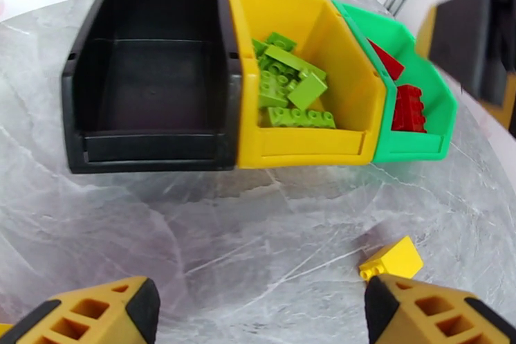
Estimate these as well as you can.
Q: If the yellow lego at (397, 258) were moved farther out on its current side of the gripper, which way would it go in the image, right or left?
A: right
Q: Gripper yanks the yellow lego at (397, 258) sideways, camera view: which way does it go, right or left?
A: left
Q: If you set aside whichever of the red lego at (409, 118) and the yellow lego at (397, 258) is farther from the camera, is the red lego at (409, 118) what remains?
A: no
